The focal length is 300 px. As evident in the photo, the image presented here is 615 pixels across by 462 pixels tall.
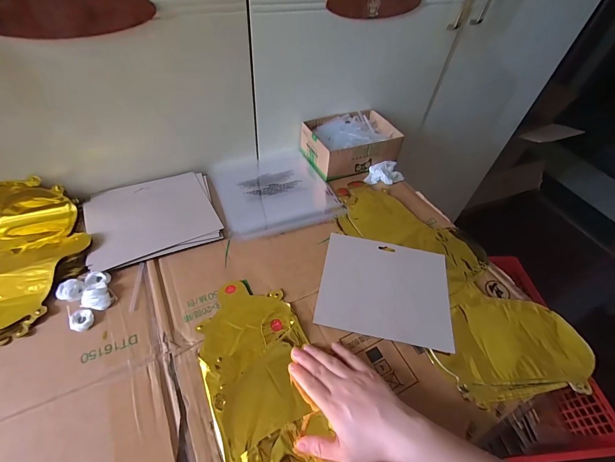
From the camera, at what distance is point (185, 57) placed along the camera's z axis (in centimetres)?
65.6

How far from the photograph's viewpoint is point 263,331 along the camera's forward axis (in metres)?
0.399

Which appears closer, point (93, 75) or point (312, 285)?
point (312, 285)

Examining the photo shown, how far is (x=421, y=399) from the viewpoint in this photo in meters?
0.378

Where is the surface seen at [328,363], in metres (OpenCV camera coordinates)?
(0.026, 0.162, 0.369)

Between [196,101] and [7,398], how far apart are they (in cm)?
61.3

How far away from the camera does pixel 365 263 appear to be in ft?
1.619

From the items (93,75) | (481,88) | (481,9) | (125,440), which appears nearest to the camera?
(125,440)

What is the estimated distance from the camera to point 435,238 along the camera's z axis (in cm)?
53.9

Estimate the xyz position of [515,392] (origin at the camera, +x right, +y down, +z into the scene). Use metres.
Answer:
(0.267, 0.208, 0.389)

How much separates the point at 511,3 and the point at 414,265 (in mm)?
1115

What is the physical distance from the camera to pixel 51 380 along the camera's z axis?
35.0 centimetres

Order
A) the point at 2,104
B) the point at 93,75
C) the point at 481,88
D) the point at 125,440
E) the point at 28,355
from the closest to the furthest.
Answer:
the point at 125,440, the point at 28,355, the point at 2,104, the point at 93,75, the point at 481,88

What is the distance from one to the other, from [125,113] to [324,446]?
0.680 meters

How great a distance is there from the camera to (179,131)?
70.2 cm

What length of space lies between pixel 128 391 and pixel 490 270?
551mm

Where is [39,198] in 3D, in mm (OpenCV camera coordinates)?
(-450, -55, 508)

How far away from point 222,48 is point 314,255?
0.521m

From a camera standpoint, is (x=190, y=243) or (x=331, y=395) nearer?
(x=331, y=395)

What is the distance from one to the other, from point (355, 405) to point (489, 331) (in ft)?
0.781

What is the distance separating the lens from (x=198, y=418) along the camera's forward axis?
13.49 inches

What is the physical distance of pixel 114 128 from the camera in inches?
24.02

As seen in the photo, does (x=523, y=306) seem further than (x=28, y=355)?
Yes
